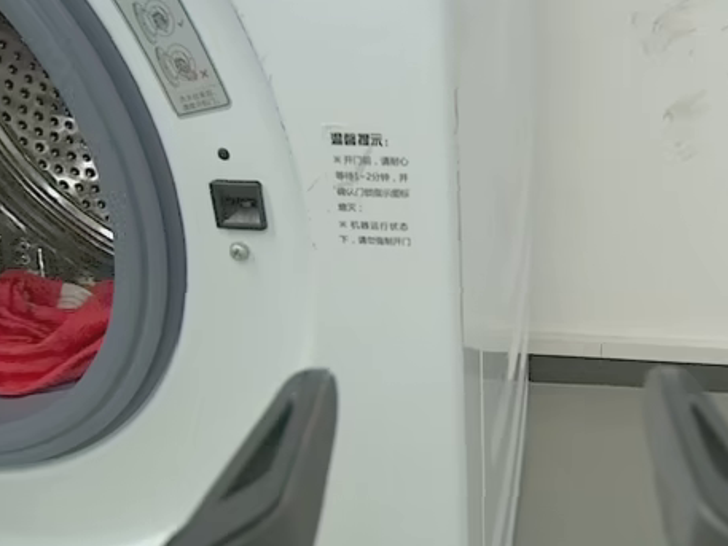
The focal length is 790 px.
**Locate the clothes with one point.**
[23, 335]

